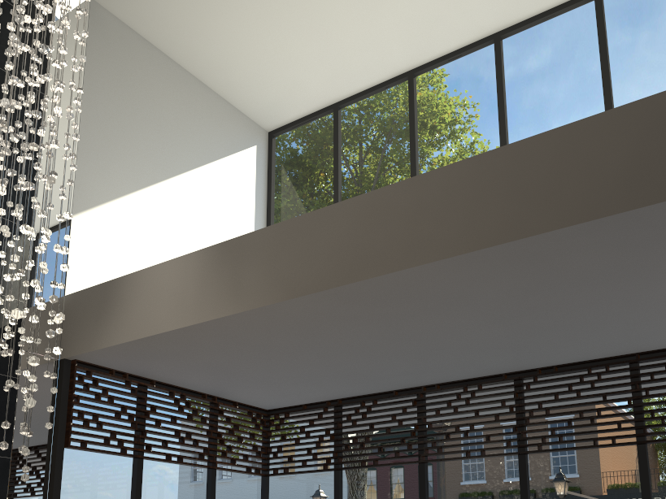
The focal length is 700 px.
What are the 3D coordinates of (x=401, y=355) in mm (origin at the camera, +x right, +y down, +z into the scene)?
(494, 759, 5032)

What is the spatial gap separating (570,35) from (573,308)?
10.2 ft

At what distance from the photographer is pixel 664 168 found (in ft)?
10.0

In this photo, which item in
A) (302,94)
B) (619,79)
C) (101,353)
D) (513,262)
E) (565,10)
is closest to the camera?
(513,262)

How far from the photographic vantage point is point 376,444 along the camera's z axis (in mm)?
5990

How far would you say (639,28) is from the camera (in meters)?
6.02

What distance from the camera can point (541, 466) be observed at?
5.11m

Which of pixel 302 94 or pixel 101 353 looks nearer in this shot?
pixel 101 353

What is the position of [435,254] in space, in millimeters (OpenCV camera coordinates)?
(509, 31, 3556)

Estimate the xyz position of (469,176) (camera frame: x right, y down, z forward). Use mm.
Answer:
(672, -344, 3606)

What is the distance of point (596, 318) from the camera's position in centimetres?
432

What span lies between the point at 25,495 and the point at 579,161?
402 centimetres

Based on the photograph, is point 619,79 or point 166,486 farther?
point 619,79

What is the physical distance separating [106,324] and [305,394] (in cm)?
196

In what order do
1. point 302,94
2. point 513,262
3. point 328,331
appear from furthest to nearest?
point 302,94 > point 328,331 > point 513,262

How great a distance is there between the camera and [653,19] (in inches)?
235

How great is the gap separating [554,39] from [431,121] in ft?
3.97

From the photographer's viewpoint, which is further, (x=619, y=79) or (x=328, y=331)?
(x=619, y=79)

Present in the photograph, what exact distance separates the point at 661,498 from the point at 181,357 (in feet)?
11.6

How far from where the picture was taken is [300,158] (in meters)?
7.77

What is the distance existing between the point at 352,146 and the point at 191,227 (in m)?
1.84

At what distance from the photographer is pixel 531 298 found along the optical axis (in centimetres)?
400

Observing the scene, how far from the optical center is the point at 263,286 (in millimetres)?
4169
